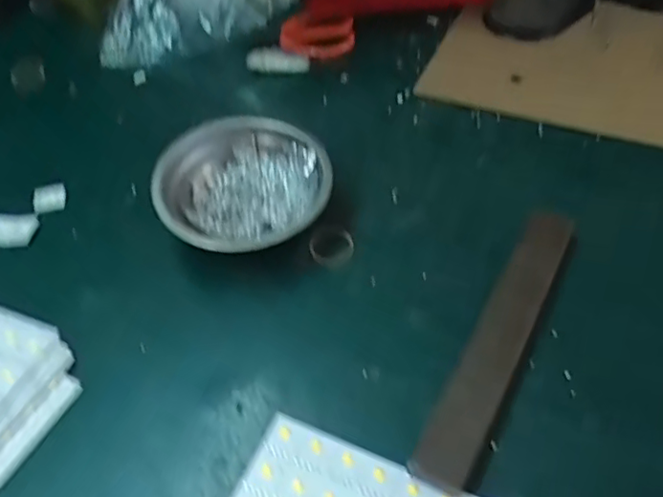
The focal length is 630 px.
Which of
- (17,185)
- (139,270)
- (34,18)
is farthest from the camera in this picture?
(34,18)

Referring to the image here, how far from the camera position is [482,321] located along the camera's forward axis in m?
0.41

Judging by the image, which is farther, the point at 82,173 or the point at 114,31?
the point at 114,31

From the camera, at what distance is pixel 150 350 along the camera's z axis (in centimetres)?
40.8

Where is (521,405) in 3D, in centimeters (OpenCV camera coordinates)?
(11.2, 9.3, 36.8)

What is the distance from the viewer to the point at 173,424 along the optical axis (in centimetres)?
37.6

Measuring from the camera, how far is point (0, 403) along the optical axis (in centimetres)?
38.5

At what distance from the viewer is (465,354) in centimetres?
39.2

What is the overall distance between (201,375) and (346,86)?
0.31m

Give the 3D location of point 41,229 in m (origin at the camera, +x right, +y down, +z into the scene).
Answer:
(-0.227, -0.015, 0.490)

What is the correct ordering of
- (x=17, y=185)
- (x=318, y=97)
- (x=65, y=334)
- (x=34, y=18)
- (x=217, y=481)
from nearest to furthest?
(x=217, y=481), (x=65, y=334), (x=17, y=185), (x=318, y=97), (x=34, y=18)

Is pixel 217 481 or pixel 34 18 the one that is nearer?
pixel 217 481

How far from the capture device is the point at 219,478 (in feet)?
1.16

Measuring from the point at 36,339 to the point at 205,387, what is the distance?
0.12 m

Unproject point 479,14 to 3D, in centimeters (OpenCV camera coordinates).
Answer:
(14.0, -22.1, 59.1)

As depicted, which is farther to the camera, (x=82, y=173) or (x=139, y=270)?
(x=82, y=173)

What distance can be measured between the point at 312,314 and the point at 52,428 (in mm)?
175

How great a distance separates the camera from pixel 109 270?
1.502 feet

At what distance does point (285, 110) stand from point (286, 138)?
0.368 feet

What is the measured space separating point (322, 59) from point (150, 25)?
0.583ft

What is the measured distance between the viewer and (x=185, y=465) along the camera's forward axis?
14.10 inches

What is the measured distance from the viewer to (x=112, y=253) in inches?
18.53
